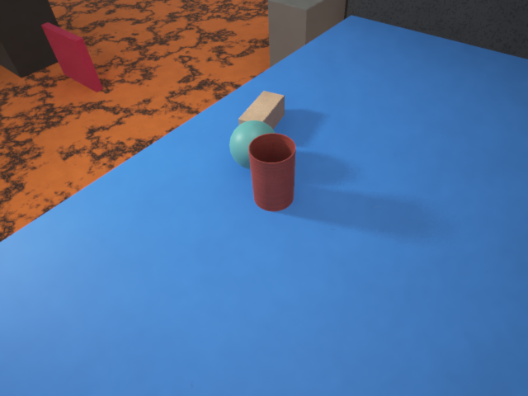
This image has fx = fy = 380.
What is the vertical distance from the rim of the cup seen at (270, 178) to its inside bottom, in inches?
~3 inches.
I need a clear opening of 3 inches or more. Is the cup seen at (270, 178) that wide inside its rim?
No.
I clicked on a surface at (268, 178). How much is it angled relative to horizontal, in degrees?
~89 deg.
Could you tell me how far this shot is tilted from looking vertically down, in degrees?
~43 deg.
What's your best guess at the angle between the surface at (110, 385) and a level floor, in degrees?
~0 deg.
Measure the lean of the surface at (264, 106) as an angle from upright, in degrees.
~90 deg.
